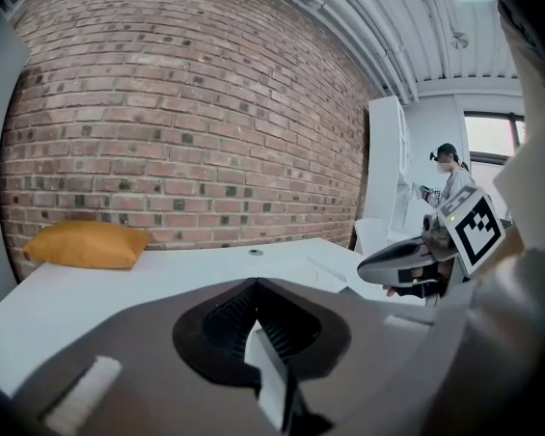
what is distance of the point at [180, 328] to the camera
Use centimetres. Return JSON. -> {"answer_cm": 4.6}
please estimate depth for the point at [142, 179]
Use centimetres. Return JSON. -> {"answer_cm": 35.8}
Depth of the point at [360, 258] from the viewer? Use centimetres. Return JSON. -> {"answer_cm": 65.4}
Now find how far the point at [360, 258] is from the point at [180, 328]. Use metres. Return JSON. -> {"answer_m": 0.779}
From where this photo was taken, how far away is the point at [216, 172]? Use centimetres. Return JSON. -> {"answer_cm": 49.9}
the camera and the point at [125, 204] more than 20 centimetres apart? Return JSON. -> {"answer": true}
